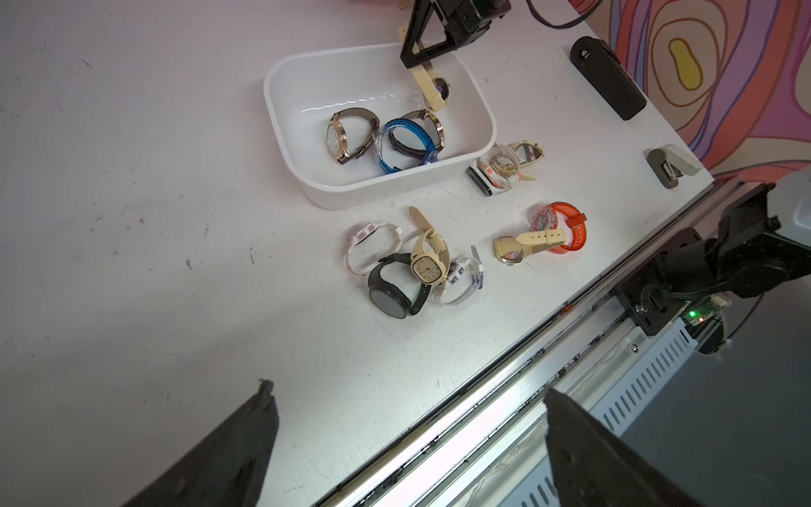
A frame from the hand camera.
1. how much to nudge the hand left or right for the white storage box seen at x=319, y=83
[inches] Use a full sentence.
Taken left-right from the claw, the white storage box seen at x=319, y=83 is located 4.1 inches left.
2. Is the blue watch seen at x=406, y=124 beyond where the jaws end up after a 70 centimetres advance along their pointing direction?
Nope
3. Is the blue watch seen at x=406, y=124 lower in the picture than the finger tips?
Nope.
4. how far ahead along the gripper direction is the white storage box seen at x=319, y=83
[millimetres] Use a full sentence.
For the fingertips to be even with the white storage box seen at x=319, y=83, the arm must advance 323 millimetres.
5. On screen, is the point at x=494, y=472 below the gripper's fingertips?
Yep.
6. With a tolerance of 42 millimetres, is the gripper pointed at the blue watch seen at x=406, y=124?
Nope
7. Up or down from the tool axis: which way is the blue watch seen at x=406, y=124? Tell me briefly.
Go up.
